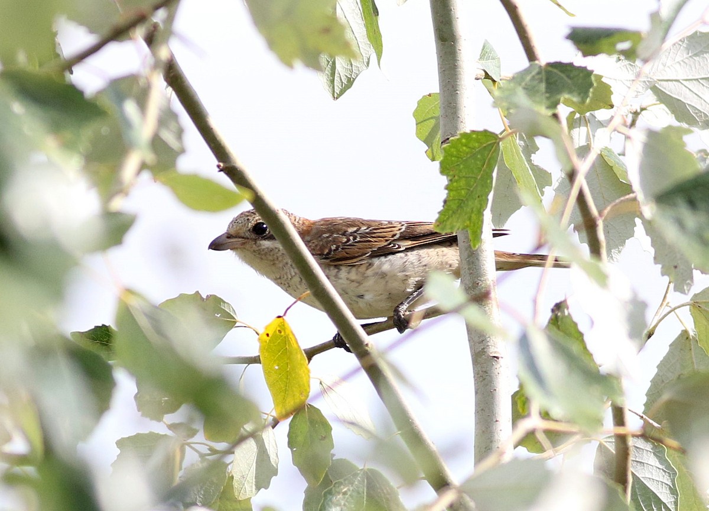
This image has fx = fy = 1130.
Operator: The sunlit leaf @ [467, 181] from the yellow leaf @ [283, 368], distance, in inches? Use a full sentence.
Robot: A string stretched from the sunlit leaf @ [467, 181] to the yellow leaf @ [283, 368] would measure 5.5in.
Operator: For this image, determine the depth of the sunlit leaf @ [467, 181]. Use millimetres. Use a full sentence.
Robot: The distance from the camera to the sunlit leaf @ [467, 181] is 531mm.
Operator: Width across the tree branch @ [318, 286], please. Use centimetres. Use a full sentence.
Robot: Measured across, the tree branch @ [318, 286] comes to 1.0cm.
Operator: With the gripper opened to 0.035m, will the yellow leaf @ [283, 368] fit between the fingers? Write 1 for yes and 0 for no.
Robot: 1
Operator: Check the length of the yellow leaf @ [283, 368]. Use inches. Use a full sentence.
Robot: The true length of the yellow leaf @ [283, 368], not its pixel size, is 2.0in.
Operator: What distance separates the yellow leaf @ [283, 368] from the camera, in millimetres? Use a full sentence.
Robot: From where the picture was taken, the yellow leaf @ [283, 368] is about 586mm away.
